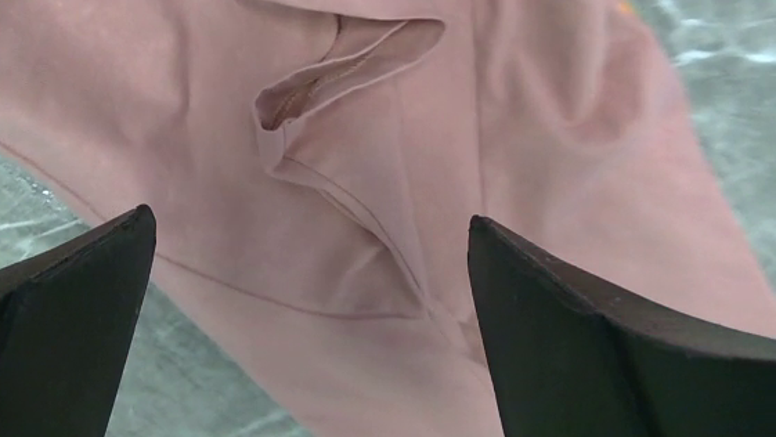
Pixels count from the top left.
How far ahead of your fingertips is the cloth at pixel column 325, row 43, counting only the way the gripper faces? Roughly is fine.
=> 4 in
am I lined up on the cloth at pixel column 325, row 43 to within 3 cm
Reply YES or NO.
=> YES
